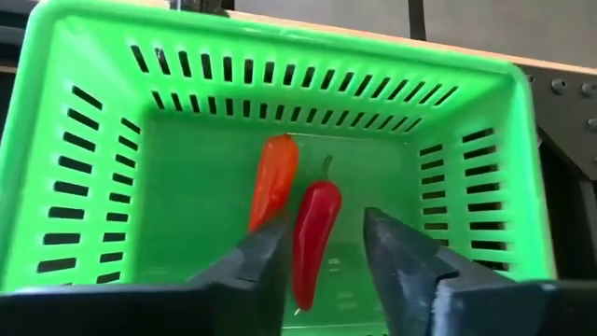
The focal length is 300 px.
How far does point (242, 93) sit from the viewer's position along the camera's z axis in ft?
0.398

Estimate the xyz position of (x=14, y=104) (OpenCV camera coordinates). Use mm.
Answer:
(-73, -16, 75)

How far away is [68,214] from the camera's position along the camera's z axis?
9.1 cm

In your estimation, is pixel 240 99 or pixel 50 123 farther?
pixel 240 99

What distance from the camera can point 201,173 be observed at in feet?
0.448

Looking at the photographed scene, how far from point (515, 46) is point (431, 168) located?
165.9cm

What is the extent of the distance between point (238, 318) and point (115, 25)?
0.089m

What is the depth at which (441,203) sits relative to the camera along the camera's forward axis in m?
0.142

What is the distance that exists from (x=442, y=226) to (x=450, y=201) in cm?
1.4

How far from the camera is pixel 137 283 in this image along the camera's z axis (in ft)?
0.403

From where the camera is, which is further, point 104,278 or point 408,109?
point 408,109

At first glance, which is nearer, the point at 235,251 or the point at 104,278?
the point at 235,251

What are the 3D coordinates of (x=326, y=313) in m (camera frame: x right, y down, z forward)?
(0.010, 0.065, 0.136)

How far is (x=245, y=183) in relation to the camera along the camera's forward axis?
0.139 meters

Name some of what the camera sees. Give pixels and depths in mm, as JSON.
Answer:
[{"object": "red chilli", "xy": [312, 238], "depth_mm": 124}, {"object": "orange-red chilli", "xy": [272, 182], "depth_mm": 122}, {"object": "green basket", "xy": [84, 139], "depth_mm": 96}]

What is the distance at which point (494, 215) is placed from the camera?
0.381 feet

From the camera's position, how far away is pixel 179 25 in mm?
89
